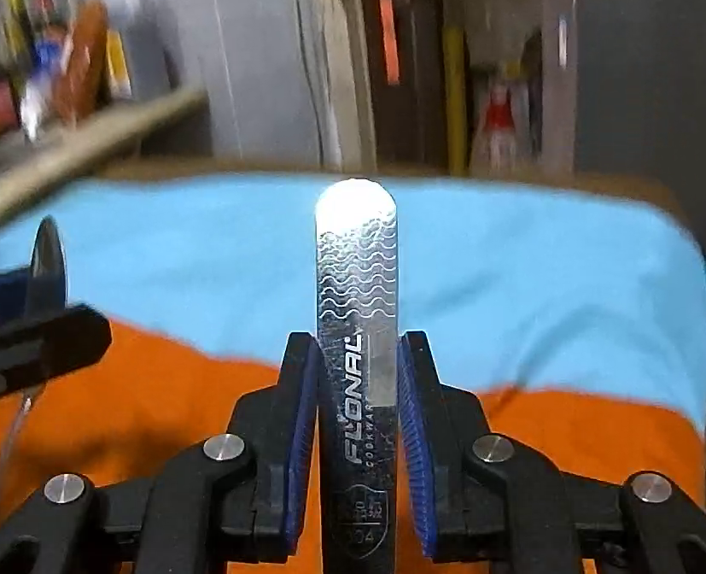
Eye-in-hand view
I want to know how far the surface at (257,77) is from the camera.
1: 16.7 inches
2: 29.7 inches
Answer:
2
Depth to the flat steel handle at (357,290), please.
1: 4.5 inches
2: 6.7 inches
Answer:
1
What depth does the camera see the surface at (304,223) at?
1: 6.5 inches
2: 13.1 inches
Answer:
2
need distance the flat steel handle at (357,290) to the surface at (84,20)
1: 123.0 inches
2: 31.3 inches
3: 62.0 inches
4: 243.9 inches
Answer:
2
Where along the depth axis is the surface at (239,321), counting from the camera?
1: 16.6 inches
2: 7.4 inches
3: 11.1 inches
Answer:
3
What's the z-distance of the surface at (397,66) from the camera?
1: 54.8 inches
2: 99.0 inches
3: 178.8 inches
4: 322.9 inches
Answer:
1
